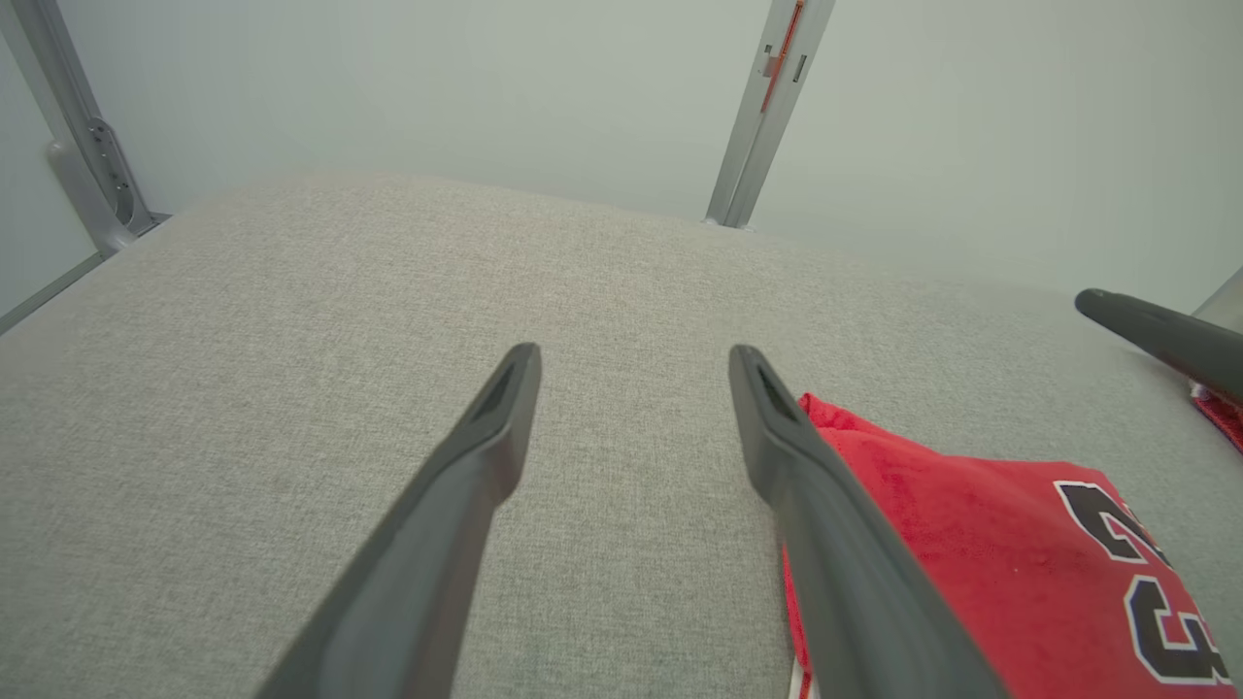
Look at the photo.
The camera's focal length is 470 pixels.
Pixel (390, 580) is 14.2 cm above the table.
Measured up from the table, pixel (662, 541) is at 0.0 cm.
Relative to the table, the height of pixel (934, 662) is 15.7 cm.
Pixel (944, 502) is 3.8 cm above the table.
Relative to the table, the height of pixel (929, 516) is 3.3 cm.
